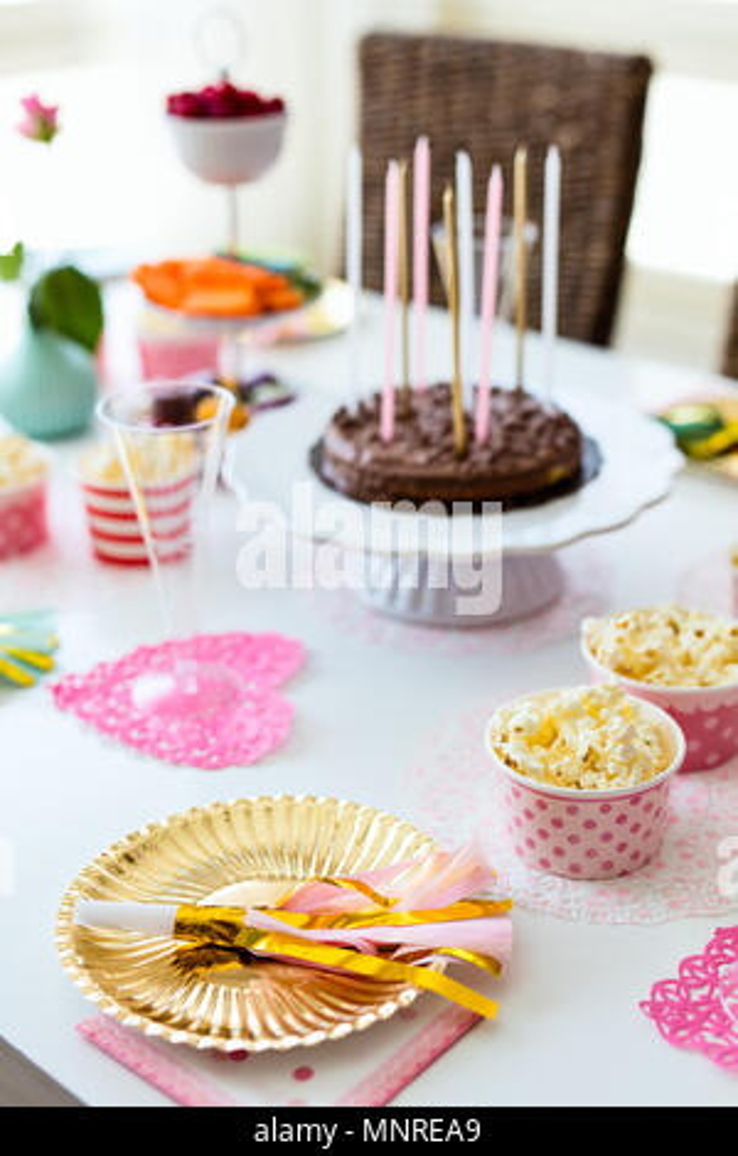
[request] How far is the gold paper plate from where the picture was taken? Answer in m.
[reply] 1.15
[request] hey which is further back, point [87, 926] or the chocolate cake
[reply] chocolate cake
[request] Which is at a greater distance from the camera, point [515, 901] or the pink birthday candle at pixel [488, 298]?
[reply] pink birthday candle at pixel [488, 298]
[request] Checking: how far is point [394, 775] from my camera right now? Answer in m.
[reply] 1.23
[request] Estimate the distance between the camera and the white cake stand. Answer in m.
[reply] 1.31
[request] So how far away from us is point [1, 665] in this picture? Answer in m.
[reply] 1.33
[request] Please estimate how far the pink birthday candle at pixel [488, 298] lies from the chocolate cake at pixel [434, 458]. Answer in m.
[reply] 0.10
